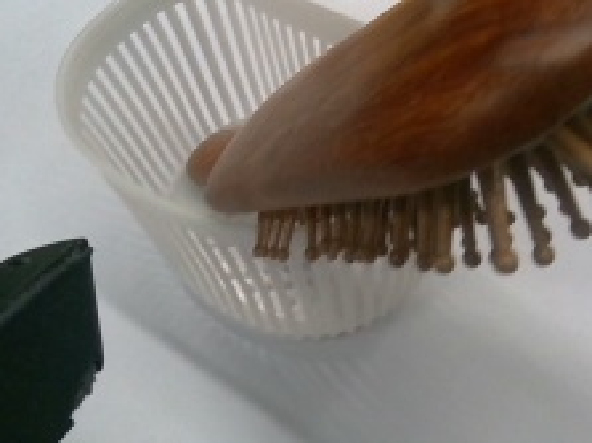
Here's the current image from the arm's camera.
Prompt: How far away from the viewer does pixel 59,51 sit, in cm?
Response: Pixel 59,51 sits about 35.5 centimeters away.

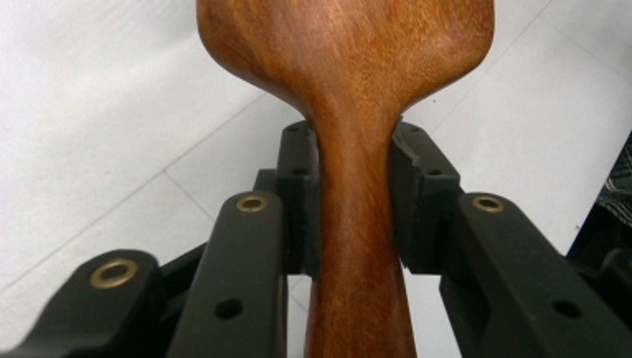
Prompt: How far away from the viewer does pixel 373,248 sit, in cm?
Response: Pixel 373,248 sits about 8.4 centimeters away.

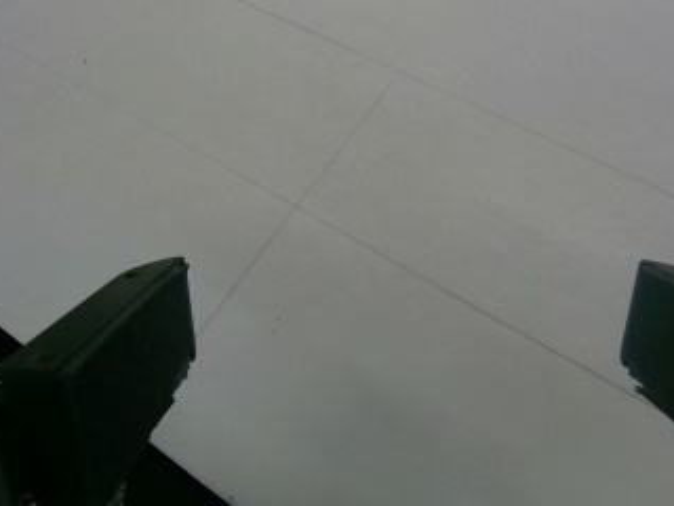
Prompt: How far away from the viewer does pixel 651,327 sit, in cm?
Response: Pixel 651,327 sits about 8.6 centimeters away.

